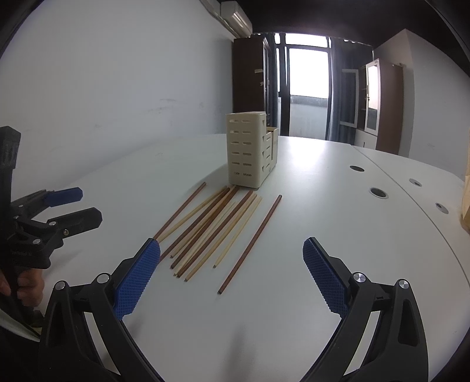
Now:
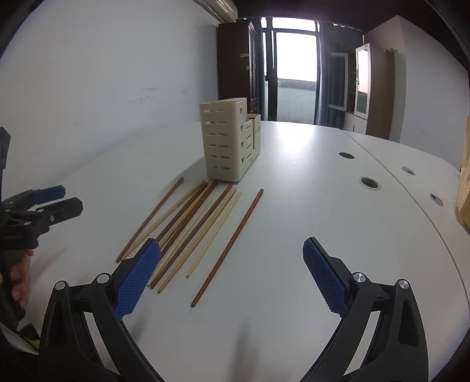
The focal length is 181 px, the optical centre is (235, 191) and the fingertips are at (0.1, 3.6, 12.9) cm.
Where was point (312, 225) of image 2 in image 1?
[325, 230]
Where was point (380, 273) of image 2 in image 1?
[385, 274]
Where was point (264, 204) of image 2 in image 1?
[282, 208]
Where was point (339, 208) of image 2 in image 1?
[350, 214]
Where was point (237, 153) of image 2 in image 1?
[258, 161]
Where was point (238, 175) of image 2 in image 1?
[259, 182]
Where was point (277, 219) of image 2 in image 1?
[295, 222]
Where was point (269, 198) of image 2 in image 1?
[286, 204]
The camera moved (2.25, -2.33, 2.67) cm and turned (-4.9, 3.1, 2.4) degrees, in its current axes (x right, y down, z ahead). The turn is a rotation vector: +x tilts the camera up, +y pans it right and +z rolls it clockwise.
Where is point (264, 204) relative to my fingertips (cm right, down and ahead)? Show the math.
Same point in image 1: (282, 208)
Lens distortion: small
Without the rotation = (282, 208) rotated by (4.9, -3.1, -2.4) degrees = (272, 191)
Parallax in y = 191 - 204 = -13 px
Pixels from centre = 191 - 191 = 0 px
Depth = (focal length · move down - pixels from centre · move ahead) / parallax = (181 · (-2.33) - 0 · 2.67) / (-13) = (-421.73 - 0) / (-13) = -421.73 / (-13) = 32.4 cm
Right of the camera = (x - centre x) · depth / focal length = (264 - 235) · 32.4 / 181 = 5.2 cm
Down from the camera = (y - centre y) · depth / focal length = (204 - 191) · 32.4 / 181 = 2.3 cm
Offset = (right, down, depth) - fingertips = (5.2, 2.3, 32.4) - (0.1, 3.6, 12.9) = (5.1, -1.3, 19.5) cm
Is that point where the fingertips would close? no
